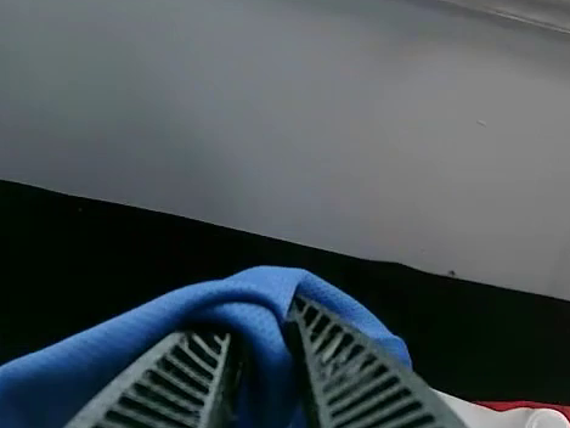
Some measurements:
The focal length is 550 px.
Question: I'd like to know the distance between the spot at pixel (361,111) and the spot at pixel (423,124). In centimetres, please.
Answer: 5.3 centimetres

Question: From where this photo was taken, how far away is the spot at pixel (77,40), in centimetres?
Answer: 46.1 centimetres

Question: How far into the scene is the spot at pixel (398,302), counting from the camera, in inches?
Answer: 18.7 inches

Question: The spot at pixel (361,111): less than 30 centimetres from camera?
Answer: no

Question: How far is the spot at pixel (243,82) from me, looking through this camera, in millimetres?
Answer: 462 millimetres

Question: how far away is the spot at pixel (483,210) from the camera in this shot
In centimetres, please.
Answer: 49.6 centimetres

